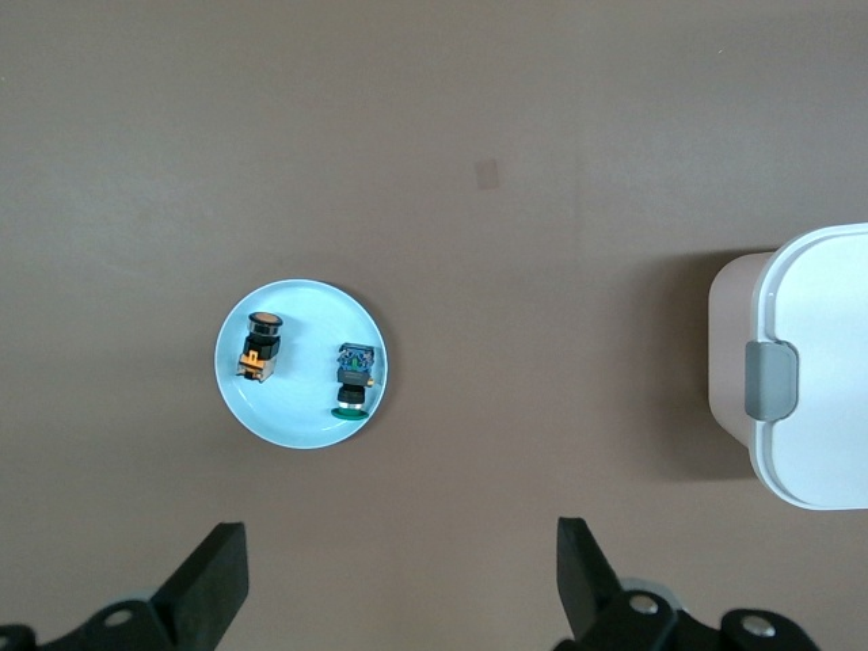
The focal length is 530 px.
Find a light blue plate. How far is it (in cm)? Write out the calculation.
Location: (285, 410)
Edge pixels: (239, 302), (363, 426)
Apparent span = √((363 − 239)² + (426 − 302)²) = 175 px
True span ≈ 18.6 cm
Depth = focal length × true span ÷ apparent span = 530 × 18.6 ÷ 175 = 56.3 cm
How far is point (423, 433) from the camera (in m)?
0.588
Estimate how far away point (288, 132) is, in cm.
54.3
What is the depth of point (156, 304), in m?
0.571
